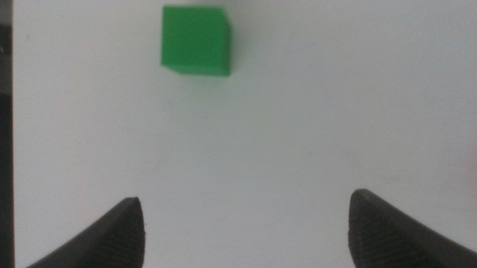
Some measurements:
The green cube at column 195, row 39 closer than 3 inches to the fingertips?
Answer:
no
